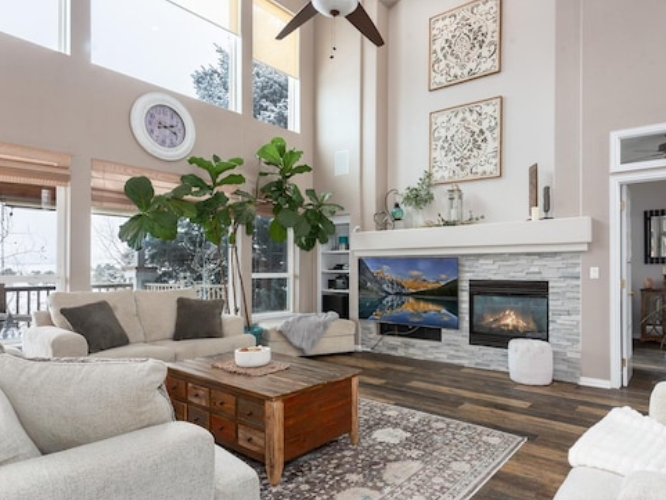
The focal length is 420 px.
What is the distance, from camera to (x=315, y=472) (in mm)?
2348

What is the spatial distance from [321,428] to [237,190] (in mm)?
3478

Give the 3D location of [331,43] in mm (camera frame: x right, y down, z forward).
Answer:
(-2, -3143, 6556)

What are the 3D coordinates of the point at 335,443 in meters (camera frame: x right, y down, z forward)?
(0.02, 1.26, 2.73)

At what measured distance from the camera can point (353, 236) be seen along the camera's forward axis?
5890mm

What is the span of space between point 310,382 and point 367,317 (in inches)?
136

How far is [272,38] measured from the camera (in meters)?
6.39

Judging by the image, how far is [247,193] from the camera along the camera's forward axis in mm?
5689

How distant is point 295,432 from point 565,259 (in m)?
3.38

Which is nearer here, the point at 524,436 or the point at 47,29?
the point at 524,436

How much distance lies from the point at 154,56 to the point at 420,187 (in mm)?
3580

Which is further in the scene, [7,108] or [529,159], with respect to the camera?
[529,159]

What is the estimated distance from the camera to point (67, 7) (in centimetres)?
441

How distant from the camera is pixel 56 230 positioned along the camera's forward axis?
4395mm

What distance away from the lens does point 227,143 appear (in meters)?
5.72

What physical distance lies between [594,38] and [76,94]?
516 cm

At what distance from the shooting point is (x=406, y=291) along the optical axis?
18.1 ft

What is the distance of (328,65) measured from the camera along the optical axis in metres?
6.60

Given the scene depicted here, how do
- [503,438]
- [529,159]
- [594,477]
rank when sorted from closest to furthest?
[594,477] < [503,438] < [529,159]

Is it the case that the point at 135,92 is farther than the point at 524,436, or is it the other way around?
the point at 135,92

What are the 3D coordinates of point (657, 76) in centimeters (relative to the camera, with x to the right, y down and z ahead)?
(299, -159, 375)

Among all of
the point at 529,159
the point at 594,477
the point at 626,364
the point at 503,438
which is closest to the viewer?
the point at 594,477

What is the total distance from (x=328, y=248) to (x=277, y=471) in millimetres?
4506
